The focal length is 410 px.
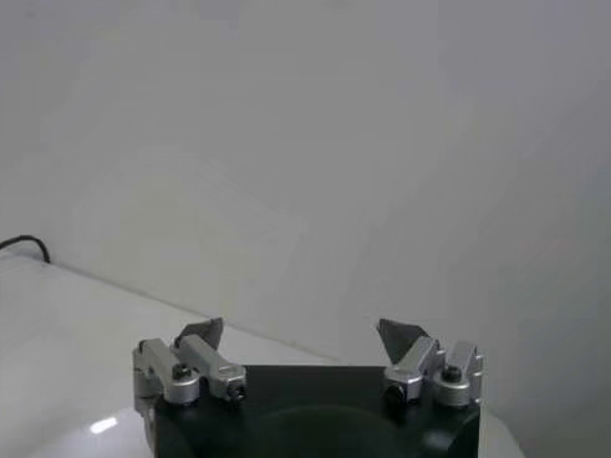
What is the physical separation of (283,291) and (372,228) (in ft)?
0.461

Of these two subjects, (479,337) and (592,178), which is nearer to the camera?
(592,178)

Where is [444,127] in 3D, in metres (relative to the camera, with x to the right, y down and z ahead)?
(0.152, -0.111, 0.455)

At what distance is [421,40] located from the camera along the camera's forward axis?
441 millimetres

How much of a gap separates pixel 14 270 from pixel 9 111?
21.8 centimetres

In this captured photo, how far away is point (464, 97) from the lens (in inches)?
17.55

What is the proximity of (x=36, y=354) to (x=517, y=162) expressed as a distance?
537mm

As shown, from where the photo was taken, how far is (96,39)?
0.497 m

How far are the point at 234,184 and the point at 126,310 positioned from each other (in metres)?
0.214

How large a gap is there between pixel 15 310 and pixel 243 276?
0.266 m

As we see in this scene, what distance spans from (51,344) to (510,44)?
22.41 inches

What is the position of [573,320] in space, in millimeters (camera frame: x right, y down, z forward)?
(304, 104, 478)

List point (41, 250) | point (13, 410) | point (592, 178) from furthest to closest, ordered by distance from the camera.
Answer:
point (41, 250), point (592, 178), point (13, 410)

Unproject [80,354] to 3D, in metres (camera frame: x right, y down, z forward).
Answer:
(-0.235, 0.130, 0.408)

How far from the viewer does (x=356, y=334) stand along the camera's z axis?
0.522 m

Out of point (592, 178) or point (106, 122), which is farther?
point (106, 122)

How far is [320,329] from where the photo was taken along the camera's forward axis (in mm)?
529

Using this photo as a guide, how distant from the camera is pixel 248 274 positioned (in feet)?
1.733

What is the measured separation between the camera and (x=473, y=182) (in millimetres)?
462

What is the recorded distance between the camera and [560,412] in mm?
505

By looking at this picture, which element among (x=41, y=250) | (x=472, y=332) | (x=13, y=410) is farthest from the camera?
(x=41, y=250)

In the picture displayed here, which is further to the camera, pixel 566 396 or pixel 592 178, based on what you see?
pixel 566 396

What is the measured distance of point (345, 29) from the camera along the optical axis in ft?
1.479
